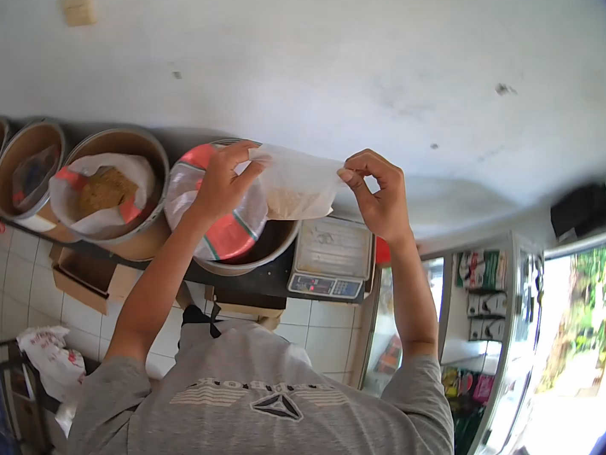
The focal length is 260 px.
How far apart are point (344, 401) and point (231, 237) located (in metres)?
0.48

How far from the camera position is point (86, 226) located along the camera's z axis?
515mm

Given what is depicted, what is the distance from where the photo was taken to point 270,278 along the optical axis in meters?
1.10

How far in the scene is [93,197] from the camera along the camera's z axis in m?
0.66

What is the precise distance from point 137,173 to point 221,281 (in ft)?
1.98

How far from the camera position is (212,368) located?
0.30m

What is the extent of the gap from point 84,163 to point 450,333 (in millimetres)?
1449

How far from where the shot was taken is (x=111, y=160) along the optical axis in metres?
0.55

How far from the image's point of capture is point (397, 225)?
0.32 m

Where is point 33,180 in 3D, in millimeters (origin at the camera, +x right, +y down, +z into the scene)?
(-1132, -190, 650)

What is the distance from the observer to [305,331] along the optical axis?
58.08 inches

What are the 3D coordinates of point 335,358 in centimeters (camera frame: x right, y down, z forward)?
(23.0, 84.2, 153.7)

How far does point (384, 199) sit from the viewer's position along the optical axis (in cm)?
30.8

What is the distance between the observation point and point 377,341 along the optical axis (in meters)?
1.42

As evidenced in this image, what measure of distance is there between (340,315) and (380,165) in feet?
4.73

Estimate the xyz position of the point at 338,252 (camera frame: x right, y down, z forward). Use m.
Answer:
(0.145, 0.101, 1.077)
